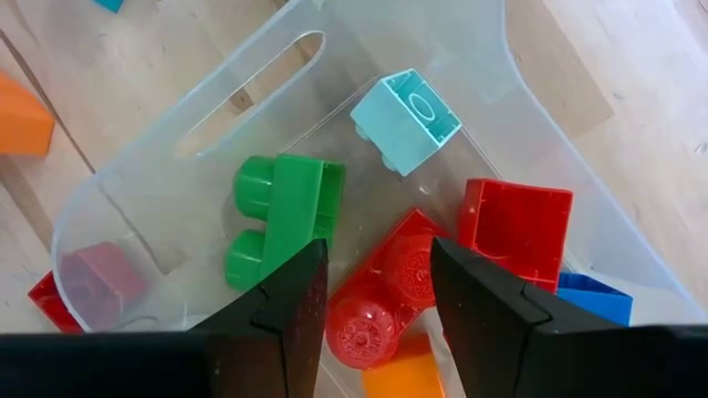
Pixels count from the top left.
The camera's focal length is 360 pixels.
Query: To place the green block at <281, 216> at the light blue block at <406, 119>, which direction across the image would it travel, left or right?
Result: Right.
Query: Up or down in the image: which way must the red brick at <381, 299> move to reach the light blue block at <406, 119>?
Result: Up.
Query: The green block at <281, 216> won't move. To reach it, does the light blue block at <406, 119> go up or down in the image?
Result: Down.
Query: If the gripper were moved 1cm forward, would its fingertips stop short of the light blue block at <406, 119>? Return a boolean.
Result: True
